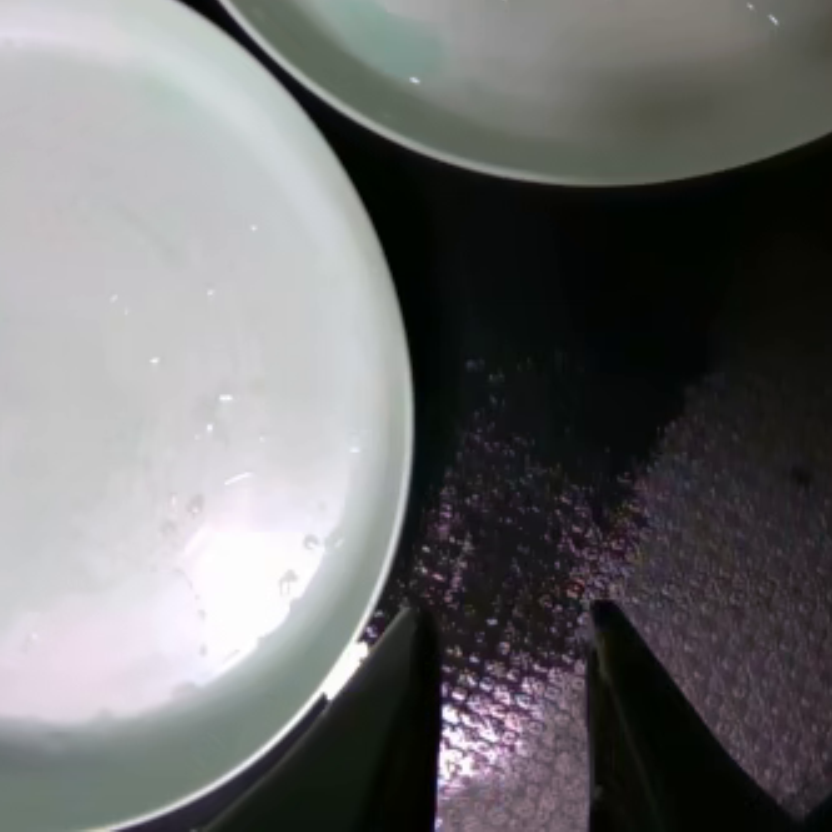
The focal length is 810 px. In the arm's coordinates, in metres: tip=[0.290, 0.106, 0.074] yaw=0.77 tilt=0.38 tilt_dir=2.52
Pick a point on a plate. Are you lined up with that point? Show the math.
Plate: at (58, 368)
Spot straight below the gripper: (524, 522)
Offset right in the image ~ -0.104 m
Offset up in the image ~ 0.032 m
Image right, in the arm's axes = (cos(yaw), sin(yaw)) = (cos(0.77), sin(0.77)) = (0.718, 0.696)
Image up, in the arm's axes = (-sin(yaw), cos(yaw)) = (-0.696, 0.718)
Move = offset right * image right + offset up * image up = -0.104 * (0.718, 0.696) + 0.032 * (-0.696, 0.718) = (-0.097, -0.049) m
New position = tip + move = (0.290, 0.106) + (-0.097, -0.049) = (0.193, 0.057) m
Distance to move = sqrt((-0.097)**2 + (-0.049)**2) = 0.109 m
Lined up (within 0.02 m)? 0.109 >= 0.02, so no
